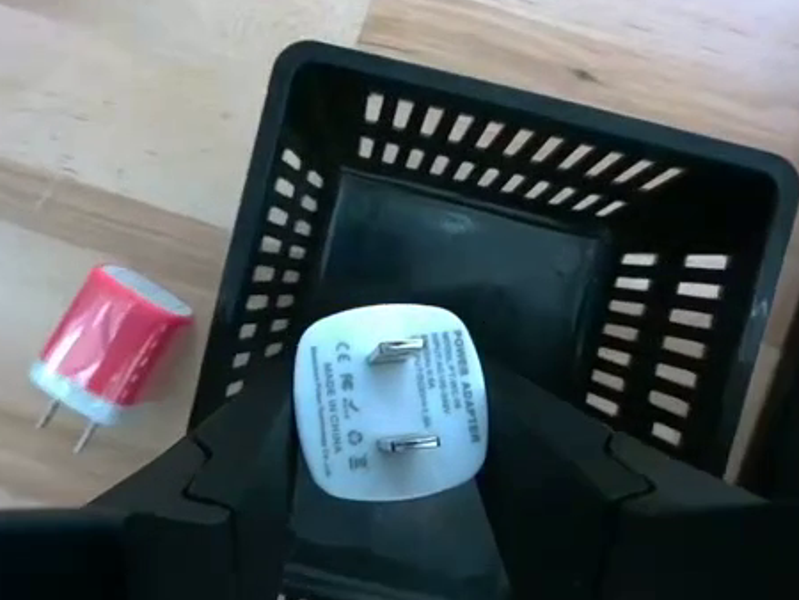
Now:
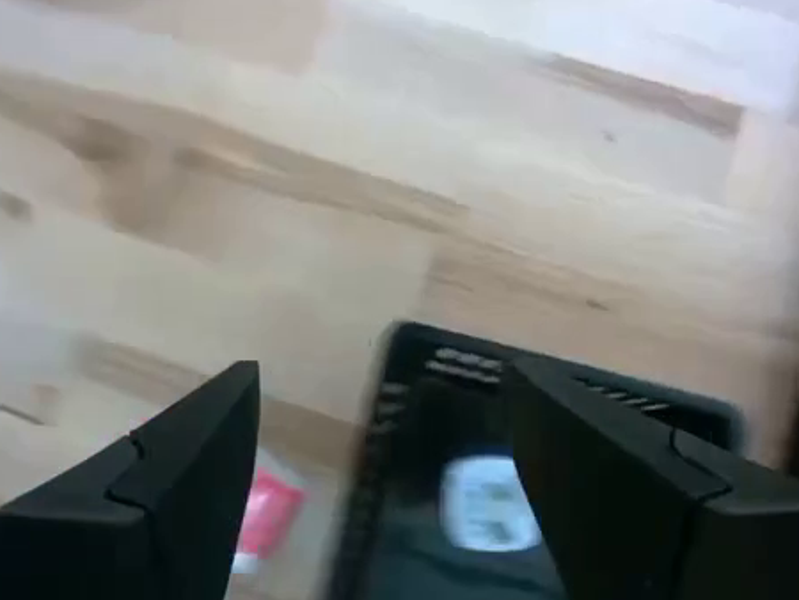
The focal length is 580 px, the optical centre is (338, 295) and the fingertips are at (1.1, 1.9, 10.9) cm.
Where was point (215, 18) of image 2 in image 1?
out of view
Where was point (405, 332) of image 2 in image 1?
[307, 53]
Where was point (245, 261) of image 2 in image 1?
[103, 19]
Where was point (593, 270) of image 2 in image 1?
[582, 28]
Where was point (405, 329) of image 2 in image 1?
[307, 48]
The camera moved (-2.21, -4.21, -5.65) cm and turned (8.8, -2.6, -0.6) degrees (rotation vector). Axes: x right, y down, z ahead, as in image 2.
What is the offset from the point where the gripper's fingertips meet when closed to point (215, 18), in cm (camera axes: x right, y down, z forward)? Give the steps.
Same point in image 1: out of view, so can't triangulate
Estimated depth ≈ 25.8 cm
Right of the camera = (x - centre x) × depth / focal length = (215 - 338) × 25.8 / 580 = -5.5 cm
Down from the camera = (y - centre y) × depth / focal length = (18 - 295) × 25.8 / 580 = -12.3 cm
Offset = (right, down, depth) - fingertips = (-5.5, -12.3, 25.8) - (1.1, 1.9, 10.9) = (-6.6, -14.2, 14.9) cm
Between the fingers? no
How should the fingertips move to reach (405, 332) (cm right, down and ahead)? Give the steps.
Same point in image 1: (307, 53)
Lens distortion: small
Corrected for the turn = (307, 53) rotated by (-8.8, 2.6, 0.6) degrees = (336, 152)
Parallax in y = 152 - 332 = -180 px
Pixels from centre = 152 - 295 = -143 px
Depth = (focal length × move down - pixels from centre × move ahead) / parallax = (580 × (-4.21) - (-143) × (-5.65)) / (-180) = (-2441.8 - 807.95) / (-180) = -3249.75 / (-180) = 18.1 cm
Right of the camera = (x - centre x) × depth / focal length = (405 - 338) × 18.1 / 580 = 2.1 cm
Down from the camera = (y - centre y) × depth / focal length = (332 - 295) × 18.1 / 580 = 1.2 cm
Offset = (right, down, depth) - fingertips = (2.1, 1.2, 18.1) - (1.1, 1.9, 10.9) = (1.0, -0.7, 7.2) cm
Between the fingers? no
